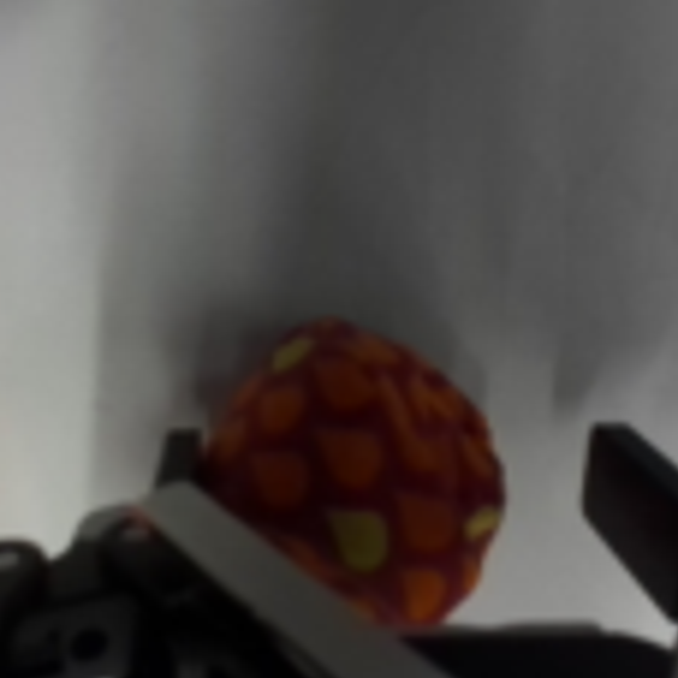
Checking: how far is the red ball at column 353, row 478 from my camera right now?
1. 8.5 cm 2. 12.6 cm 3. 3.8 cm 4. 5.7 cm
2
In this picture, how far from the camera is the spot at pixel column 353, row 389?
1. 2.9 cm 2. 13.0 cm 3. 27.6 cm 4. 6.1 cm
2
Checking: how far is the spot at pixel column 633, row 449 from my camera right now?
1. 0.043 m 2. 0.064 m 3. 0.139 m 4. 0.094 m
3
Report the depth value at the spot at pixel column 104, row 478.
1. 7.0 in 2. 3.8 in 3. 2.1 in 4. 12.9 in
1
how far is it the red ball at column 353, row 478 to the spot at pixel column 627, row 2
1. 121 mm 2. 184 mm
1
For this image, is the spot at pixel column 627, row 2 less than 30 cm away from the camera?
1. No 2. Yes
2
